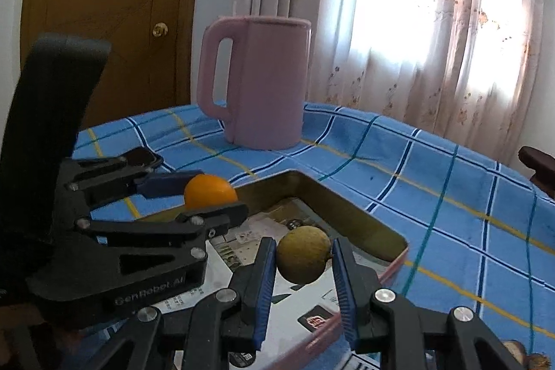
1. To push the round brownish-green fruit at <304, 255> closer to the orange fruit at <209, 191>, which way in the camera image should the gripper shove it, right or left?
Left.
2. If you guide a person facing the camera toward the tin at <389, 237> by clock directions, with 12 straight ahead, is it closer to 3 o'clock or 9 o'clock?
9 o'clock.
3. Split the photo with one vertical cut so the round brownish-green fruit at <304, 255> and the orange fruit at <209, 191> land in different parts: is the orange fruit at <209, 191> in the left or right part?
Left.
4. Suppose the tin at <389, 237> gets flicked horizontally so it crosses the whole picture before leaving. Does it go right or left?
Left.
